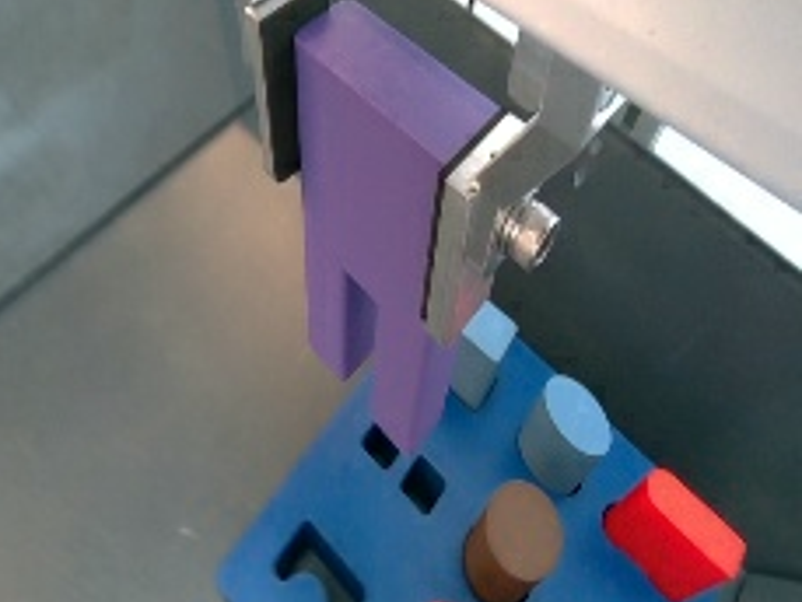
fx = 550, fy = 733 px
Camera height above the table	15.0 inches
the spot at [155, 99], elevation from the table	1.3 inches
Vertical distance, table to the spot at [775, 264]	5.7 inches
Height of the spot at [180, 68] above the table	1.5 inches
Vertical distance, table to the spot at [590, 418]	3.9 inches
